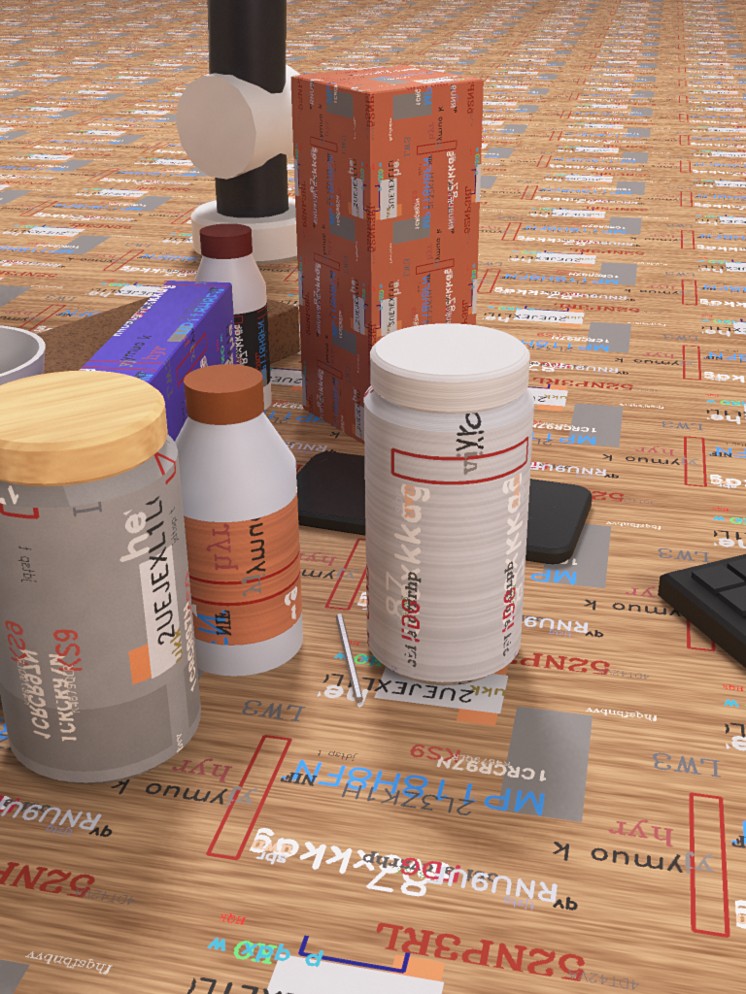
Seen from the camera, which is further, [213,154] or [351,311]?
[213,154]

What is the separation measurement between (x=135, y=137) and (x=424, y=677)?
1226mm

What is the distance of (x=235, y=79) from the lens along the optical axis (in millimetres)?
968

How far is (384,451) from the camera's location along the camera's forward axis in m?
0.446

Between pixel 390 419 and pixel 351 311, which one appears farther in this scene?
pixel 351 311

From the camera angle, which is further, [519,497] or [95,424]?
[519,497]

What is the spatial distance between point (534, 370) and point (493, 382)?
0.378 metres

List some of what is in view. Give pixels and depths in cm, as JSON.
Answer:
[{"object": "bottle", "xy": [239, 524], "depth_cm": 46.3}]

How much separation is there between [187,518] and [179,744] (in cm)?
8.5

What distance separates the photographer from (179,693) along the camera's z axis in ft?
1.423

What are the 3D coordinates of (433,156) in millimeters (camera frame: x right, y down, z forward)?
(32, -179, 636)

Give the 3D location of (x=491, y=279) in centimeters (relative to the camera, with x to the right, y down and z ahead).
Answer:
(9.6, -17.6, 98.1)

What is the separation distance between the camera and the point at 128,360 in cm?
56.2

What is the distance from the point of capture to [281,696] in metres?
0.481

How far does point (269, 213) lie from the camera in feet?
3.366

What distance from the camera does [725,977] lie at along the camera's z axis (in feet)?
1.171

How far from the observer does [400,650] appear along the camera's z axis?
47.9cm

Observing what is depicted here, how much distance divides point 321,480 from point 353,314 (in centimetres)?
9.8
